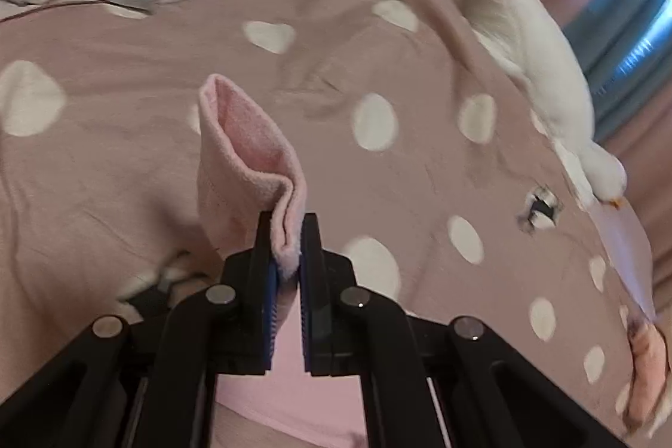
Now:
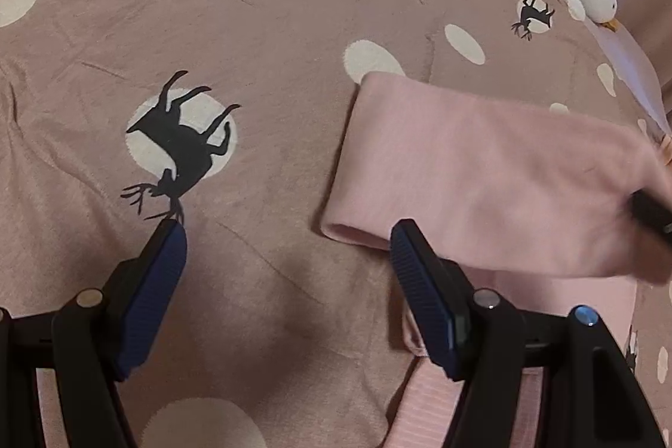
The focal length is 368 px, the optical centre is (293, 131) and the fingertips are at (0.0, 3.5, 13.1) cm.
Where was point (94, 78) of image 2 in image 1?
[97, 235]
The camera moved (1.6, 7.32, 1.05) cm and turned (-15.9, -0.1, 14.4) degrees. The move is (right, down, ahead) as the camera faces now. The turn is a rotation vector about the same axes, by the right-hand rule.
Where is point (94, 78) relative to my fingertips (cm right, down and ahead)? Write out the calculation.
Same point in image 1: (97, 235)
Lens distortion: too large to triangulate
Depth by eye: about 21.5 cm
Right of the camera: about -13.1 cm
Down from the camera: about -3.5 cm
From the fingertips = (right, down, depth) - fingertips = (-13.1, -3.5, 21.5) - (0.0, 3.5, 13.1) = (-13.1, -7.0, 8.4) cm
Would the fingertips close on that exact spot? no
